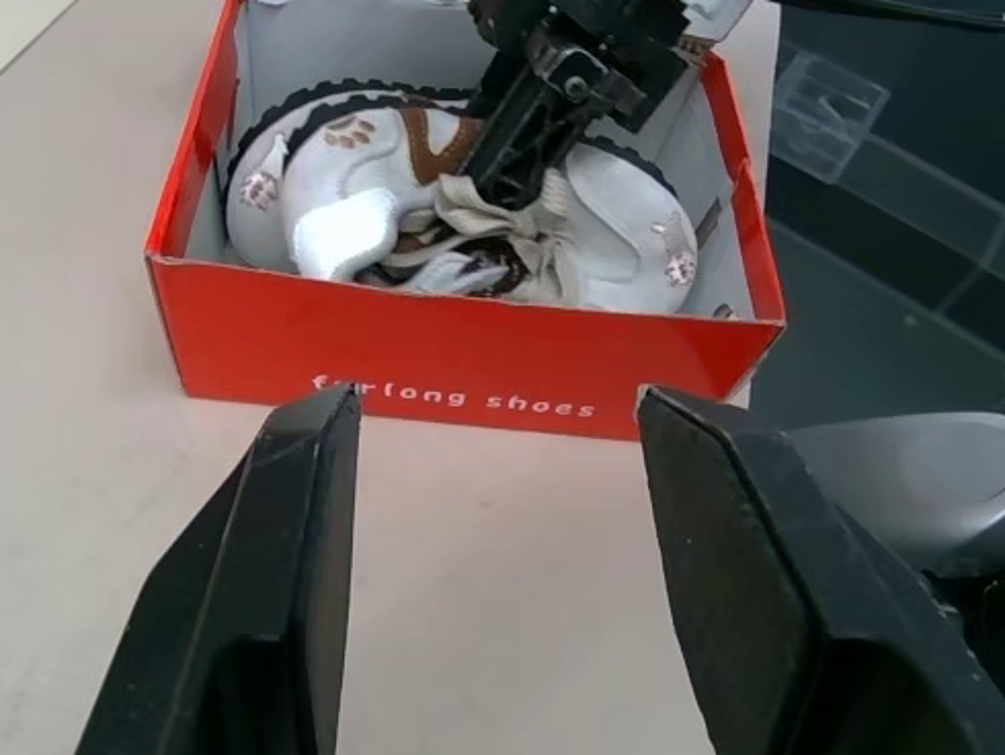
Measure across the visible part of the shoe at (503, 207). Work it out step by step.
Actual size: about 14.6 cm
Endpoints: (284, 182), (692, 229)
Size in pixels = sqrt((692 - 284)^2 + (229 - 182)^2) = 411 px
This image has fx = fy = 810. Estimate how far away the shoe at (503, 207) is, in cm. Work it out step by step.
Distance = focal length * actual size / size in pixels = 810 * 14.6 / 411 = 28.8 cm
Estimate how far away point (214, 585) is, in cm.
6.4
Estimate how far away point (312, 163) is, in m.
0.27
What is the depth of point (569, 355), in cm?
26.9
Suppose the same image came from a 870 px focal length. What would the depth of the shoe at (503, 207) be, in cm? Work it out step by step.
Distance = focal length * actual size / size in pixels = 870 * 14.6 / 411 = 30.9 cm
